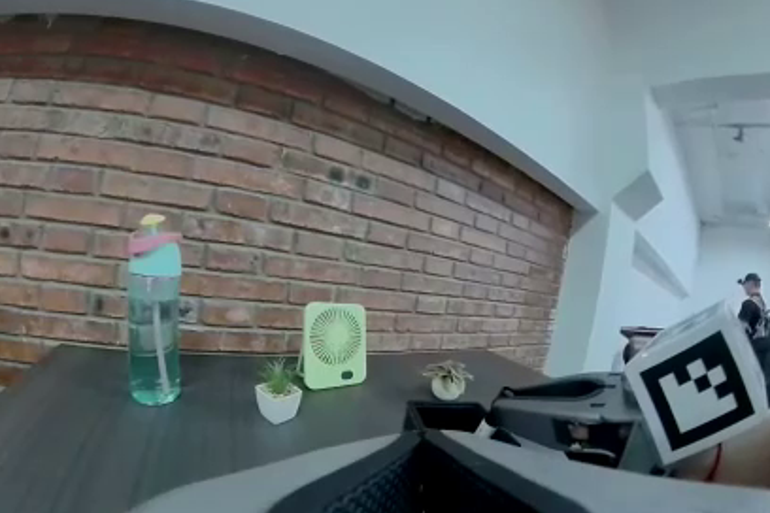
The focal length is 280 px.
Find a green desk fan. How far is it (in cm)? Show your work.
Pixel: (329, 344)
Edges: (302, 346), (365, 346)
Size in pixels = 365 - 302 = 63 px
Physical size ~ 12.6 cm
Depth = focal length * physical size / size in pixels = 280 * 12.6 / 63 = 56.0 cm
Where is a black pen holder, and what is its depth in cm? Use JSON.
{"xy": [444, 419], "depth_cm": 29.4}
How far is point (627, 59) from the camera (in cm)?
106.0
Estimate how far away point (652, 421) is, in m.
0.127
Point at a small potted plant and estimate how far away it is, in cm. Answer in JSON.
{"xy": [280, 393], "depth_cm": 38.2}
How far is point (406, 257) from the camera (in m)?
0.795
